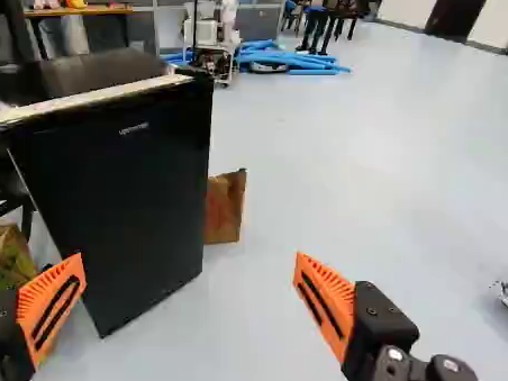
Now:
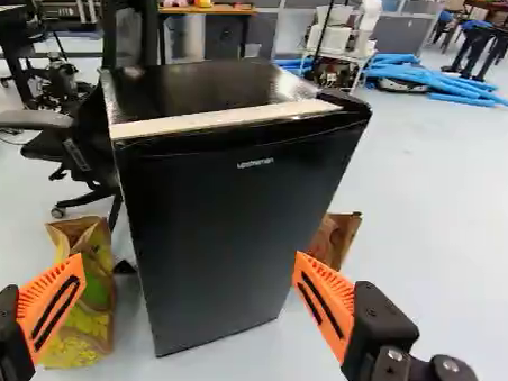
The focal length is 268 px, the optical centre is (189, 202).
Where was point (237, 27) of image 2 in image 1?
[117, 26]
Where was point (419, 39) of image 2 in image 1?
[275, 26]
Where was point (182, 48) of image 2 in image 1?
[65, 49]
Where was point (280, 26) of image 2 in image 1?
[158, 23]
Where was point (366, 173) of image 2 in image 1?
[252, 141]
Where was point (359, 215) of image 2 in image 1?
[244, 170]
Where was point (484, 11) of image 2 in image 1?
out of view
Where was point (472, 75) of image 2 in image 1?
[317, 51]
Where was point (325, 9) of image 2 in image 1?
[192, 5]
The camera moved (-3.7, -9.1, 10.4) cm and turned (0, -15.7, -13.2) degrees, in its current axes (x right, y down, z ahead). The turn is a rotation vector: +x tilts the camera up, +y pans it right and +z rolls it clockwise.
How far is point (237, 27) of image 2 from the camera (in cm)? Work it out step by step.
Match in image 1: (117, 26)
Lens distortion: small
Corrected for the turn = (117, 26) rotated by (0, 15.7, 13.2) degrees = (233, 25)
Shift in x = 233 - 237 = -4 px, too small to triangulate
Depth by eye: about 284.9 cm
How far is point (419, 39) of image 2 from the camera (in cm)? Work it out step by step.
Match in image 1: (275, 26)
Lens distortion: too large to triangulate
Depth by eye: about 295.5 cm
